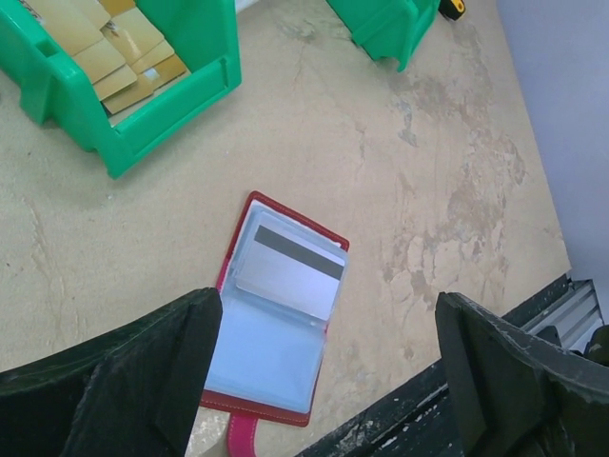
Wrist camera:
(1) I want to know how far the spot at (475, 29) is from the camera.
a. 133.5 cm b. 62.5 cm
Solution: b
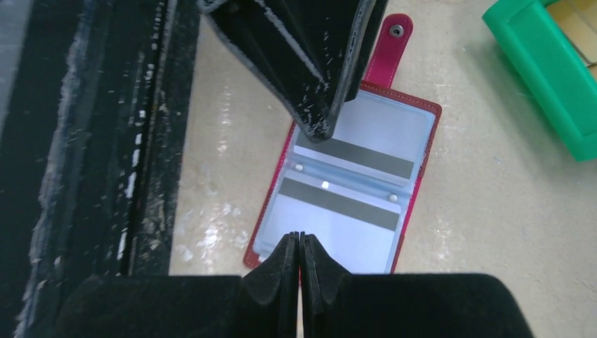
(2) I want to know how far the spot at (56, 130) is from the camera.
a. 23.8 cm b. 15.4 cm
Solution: a
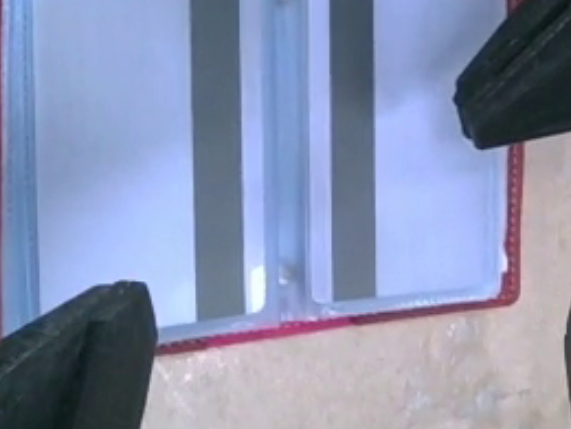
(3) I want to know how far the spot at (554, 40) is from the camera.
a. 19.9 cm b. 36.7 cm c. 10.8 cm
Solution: a
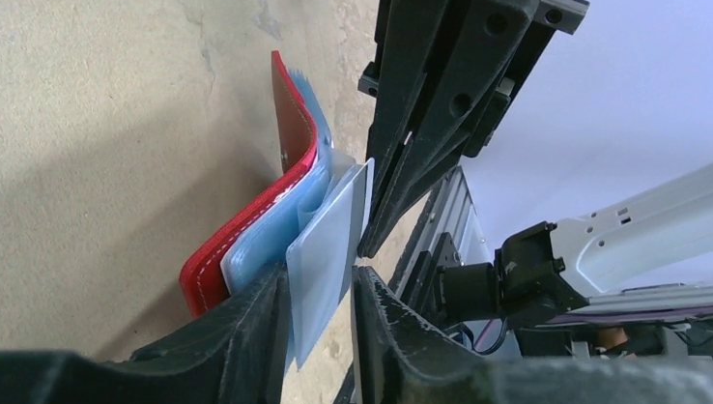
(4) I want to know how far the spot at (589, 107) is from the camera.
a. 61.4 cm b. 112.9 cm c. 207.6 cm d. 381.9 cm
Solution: a
